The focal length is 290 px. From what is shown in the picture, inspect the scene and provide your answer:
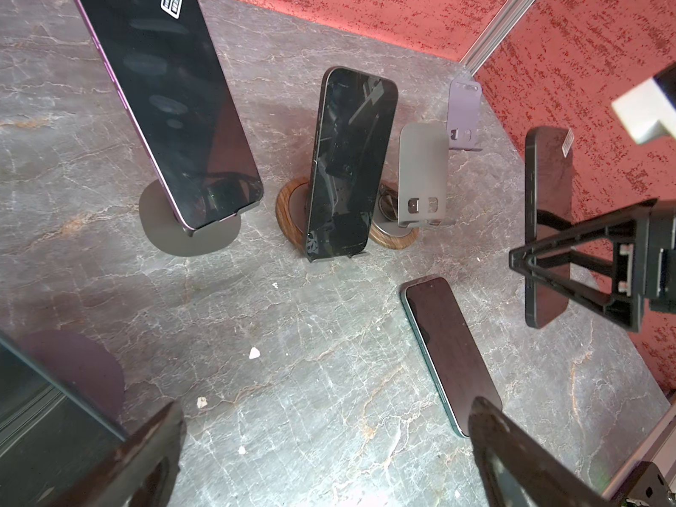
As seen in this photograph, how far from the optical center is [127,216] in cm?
23.5

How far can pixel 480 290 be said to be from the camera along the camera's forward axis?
0.385 m

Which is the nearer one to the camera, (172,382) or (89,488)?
(89,488)

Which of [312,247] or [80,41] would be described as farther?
[80,41]

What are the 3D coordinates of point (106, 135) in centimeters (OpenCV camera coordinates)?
(-21.3, -10.1, 25.4)

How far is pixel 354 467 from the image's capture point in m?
0.233

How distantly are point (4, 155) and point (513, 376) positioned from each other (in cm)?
53.0

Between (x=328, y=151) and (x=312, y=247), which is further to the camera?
(x=312, y=247)

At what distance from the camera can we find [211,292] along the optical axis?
0.787 ft

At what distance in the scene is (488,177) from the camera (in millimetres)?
516

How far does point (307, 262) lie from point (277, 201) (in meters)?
0.069

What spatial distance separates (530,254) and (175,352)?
27.4 cm

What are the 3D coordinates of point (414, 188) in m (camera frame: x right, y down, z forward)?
(0.078, -0.063, 0.300)

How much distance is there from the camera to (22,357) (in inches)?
4.02

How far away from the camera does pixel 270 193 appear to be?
305 mm

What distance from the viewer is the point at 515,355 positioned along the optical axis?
0.364 metres

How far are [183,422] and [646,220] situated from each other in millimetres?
239

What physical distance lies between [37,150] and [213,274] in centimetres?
17.0

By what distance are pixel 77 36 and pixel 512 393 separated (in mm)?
593

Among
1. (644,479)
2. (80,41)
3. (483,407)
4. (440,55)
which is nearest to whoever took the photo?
(483,407)

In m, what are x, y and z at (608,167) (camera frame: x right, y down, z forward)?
(0.489, -0.147, 0.539)

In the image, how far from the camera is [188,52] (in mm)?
187

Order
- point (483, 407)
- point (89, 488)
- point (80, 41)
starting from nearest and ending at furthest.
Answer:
point (89, 488), point (483, 407), point (80, 41)
